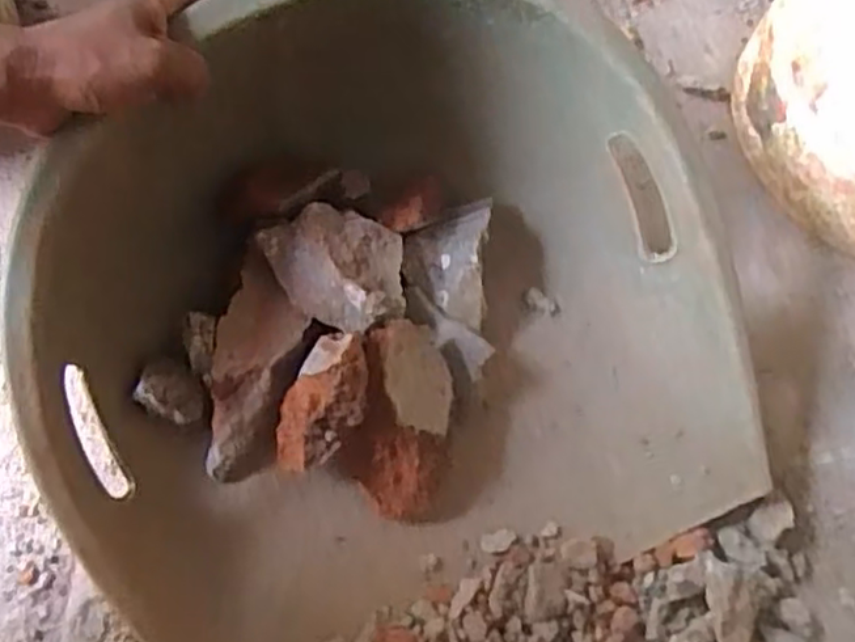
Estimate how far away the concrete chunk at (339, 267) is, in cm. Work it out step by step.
Opposite edges: (254, 244), (403, 244)
Physical size ≈ 9.6 cm
Apparent size = 403 − 254 = 149 px
Focal length ≈ 870 px
Distance = focal length × physical size ÷ apparent size = 870 × 9.6 ÷ 149 = 56.1 cm
